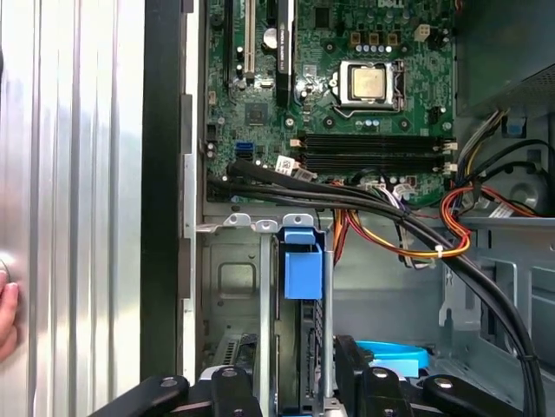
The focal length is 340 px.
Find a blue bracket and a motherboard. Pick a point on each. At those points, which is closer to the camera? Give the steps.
Blue bracket: at (303, 262), depth ≈ 19.2 cm
Motherboard: at (328, 90), depth ≈ 33.8 cm
Compare the depths: 19.2 < 33.8
Answer: blue bracket
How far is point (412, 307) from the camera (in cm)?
35.5
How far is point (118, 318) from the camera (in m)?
0.342
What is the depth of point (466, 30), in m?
0.334
